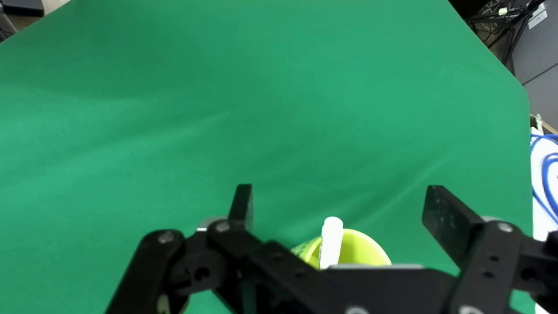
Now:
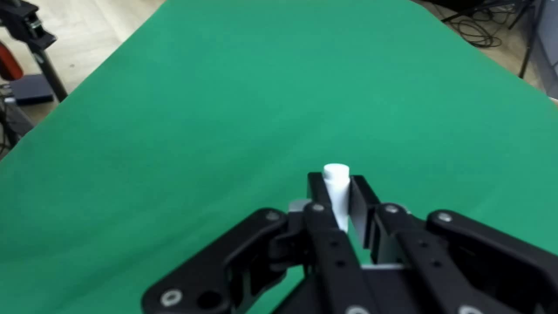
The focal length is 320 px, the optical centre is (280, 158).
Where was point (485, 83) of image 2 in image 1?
[474, 59]
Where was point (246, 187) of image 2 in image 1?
[273, 87]
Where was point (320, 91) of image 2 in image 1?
[340, 29]
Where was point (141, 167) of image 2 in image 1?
[184, 48]
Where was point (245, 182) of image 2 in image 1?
[272, 83]
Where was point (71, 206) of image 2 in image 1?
[121, 63]
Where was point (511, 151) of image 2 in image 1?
[486, 116]
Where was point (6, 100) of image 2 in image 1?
out of view
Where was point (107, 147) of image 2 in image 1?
[155, 24]
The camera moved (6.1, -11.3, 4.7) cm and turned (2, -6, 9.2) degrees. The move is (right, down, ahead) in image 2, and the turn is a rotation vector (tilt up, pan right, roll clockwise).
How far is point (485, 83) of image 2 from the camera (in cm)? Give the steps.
Match in image 1: (474, 59)
Lens distortion: small
With the camera's turn undone = (474, 59) rotated by (-2, 6, -9.2) degrees = (501, 31)
Parallax in y = 31 - 83 = -52 px
Pixels from centre = 31 - 158 = -127 px
Depth = (focal length * move down - pixels from centre * move ahead) / parallax = (320 * (-11.3) - (-127) * 4.7) / (-52) = (-3616 - (-596.9)) / (-52) = -3019.1 / (-52) = 58.1 cm
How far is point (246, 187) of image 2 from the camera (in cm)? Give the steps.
Match in image 1: (273, 87)
Lens distortion: small
With the camera's turn undone = (273, 87) rotated by (-2, 6, -9.2) degrees = (296, 98)
Parallax in y = 98 - 187 = -89 px
Pixels from centre = 98 - 158 = -60 px
Depth = (focal length * move down - pixels from centre * move ahead) / parallax = (320 * (-11.3) - (-60) * 4.7) / (-89) = (-3616 - (-282)) / (-89) = -3334 / (-89) = 37.5 cm
